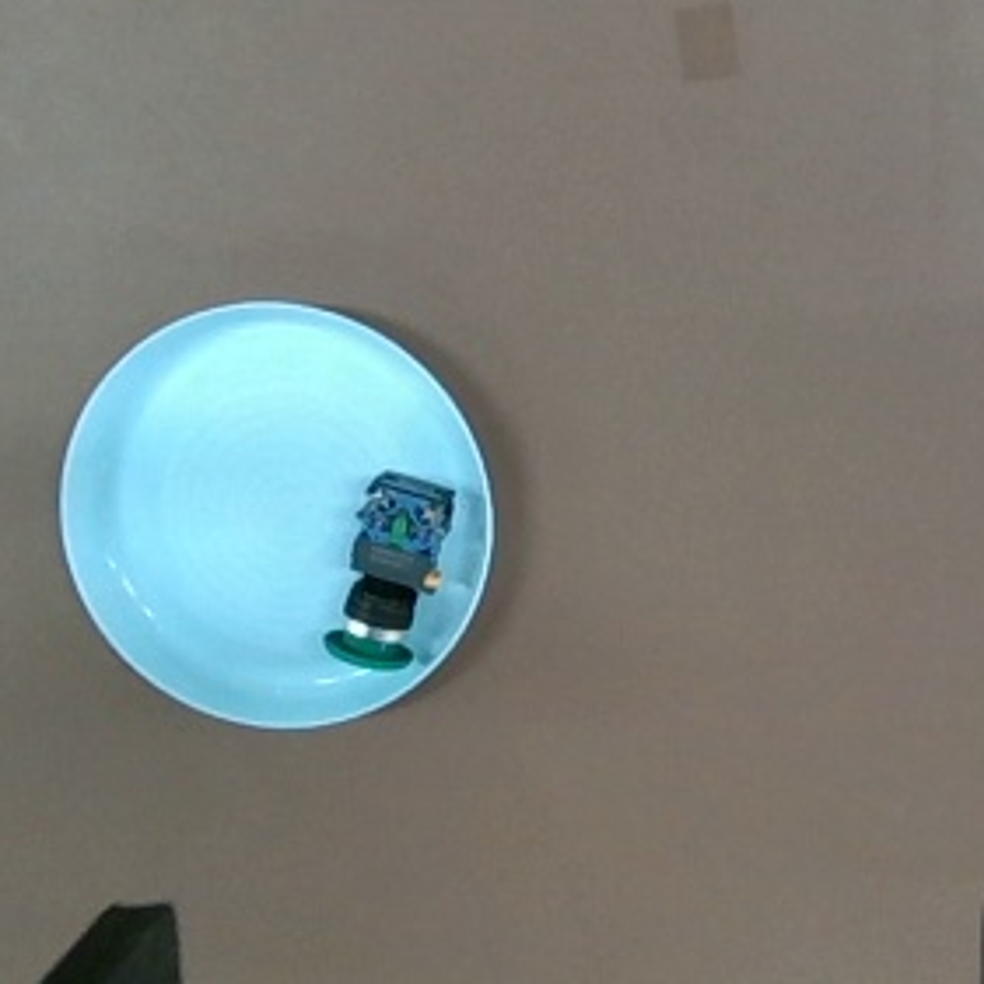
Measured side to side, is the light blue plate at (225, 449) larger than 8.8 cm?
yes
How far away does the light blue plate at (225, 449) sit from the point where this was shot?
about 58.3 cm
